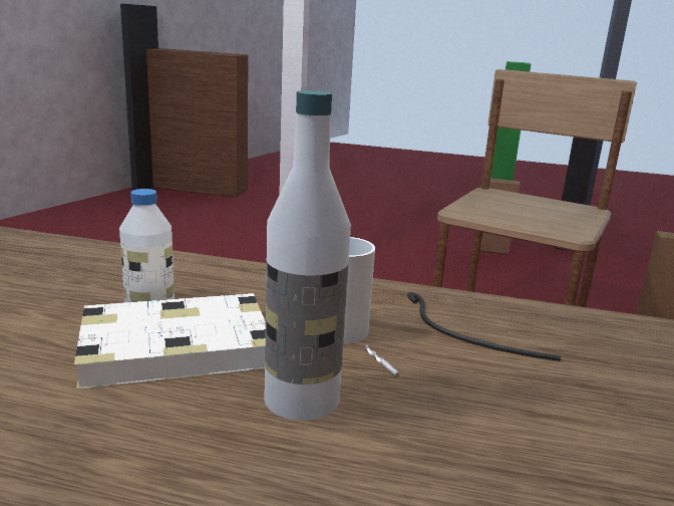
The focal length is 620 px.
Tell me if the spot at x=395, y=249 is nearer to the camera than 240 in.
Yes

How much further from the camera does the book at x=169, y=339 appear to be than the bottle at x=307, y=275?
5.0 in

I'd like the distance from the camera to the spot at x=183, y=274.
35.7 in

